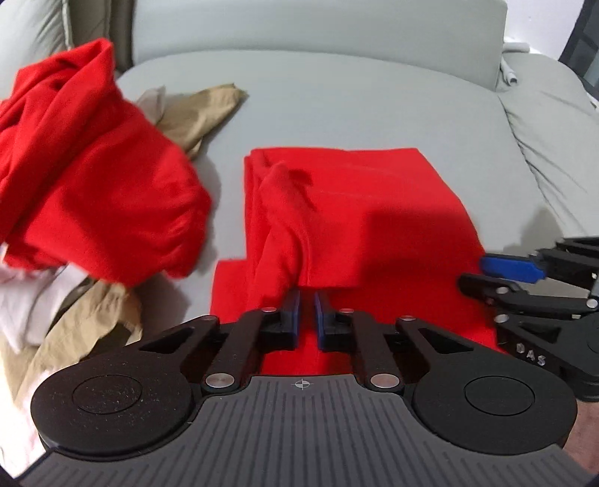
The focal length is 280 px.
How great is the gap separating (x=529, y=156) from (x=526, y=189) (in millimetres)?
129

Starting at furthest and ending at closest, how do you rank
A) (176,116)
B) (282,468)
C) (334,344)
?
(176,116)
(334,344)
(282,468)

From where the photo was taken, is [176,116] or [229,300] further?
[176,116]

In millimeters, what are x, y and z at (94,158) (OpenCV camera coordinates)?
(-149, -55, 149)

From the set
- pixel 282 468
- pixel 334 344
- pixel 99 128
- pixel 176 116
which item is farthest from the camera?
pixel 176 116

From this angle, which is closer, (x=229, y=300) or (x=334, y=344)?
(x=334, y=344)

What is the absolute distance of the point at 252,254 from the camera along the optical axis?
7.14 inches

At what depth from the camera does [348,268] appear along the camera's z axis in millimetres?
184

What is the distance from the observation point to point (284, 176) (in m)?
0.19

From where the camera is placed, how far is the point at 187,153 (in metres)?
0.26

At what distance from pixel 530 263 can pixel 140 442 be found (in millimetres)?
209

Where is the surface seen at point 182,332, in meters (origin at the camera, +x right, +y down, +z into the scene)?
(-0.042, 0.032, 0.084)

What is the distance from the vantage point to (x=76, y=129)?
0.452 ft

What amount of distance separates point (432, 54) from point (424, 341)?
592 millimetres

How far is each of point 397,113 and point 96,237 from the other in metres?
0.37

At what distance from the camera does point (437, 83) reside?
0.42 m

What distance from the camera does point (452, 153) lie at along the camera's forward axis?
12.31 inches

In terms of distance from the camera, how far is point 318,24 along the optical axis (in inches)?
17.05

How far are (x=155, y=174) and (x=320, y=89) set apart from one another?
27.3 cm

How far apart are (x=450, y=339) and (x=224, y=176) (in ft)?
0.79

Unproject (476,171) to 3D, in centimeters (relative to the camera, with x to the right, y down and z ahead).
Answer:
(21.2, -8.1, 30.0)

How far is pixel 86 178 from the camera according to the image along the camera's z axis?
5.51 inches

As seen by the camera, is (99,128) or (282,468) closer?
(282,468)
